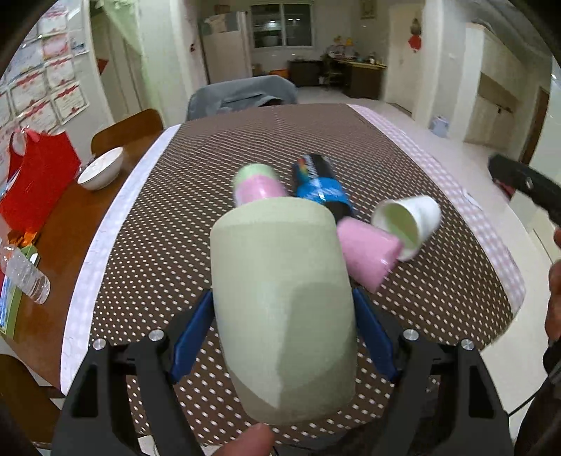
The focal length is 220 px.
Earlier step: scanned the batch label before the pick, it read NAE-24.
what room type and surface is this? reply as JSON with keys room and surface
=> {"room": "home dining area", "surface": "table with a brown polka-dot cloth"}
Find the real distance, not the image one, between the pale green cup at column 281, row 302 and the white cup at column 410, row 219. (in mm) A rough figure will do.
=> 186 mm
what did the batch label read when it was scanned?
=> The batch label read NAE-24.
At what distance from the camera does the white cup at column 410, row 219 appear in mm? A rough figure will do.
=> 203 mm
Depth to the spot at column 214, row 161, please. (in mm) A rough figure will do.
=> 411 mm
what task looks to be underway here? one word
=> Grasping
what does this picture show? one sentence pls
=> A gripper with blue pads holds a pale green cup-like object over a dining table where several other coloured cups are lying.
